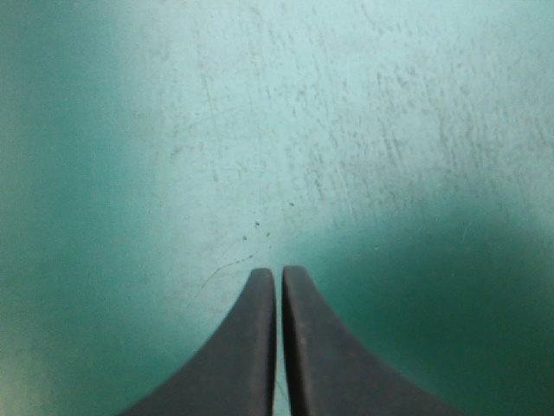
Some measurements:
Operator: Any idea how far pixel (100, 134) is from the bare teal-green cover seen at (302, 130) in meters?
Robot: 0.150 m
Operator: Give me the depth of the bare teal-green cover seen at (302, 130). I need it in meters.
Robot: 0.338 m
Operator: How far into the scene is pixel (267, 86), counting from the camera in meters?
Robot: 0.346 m
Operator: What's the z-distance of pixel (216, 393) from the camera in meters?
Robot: 0.063 m
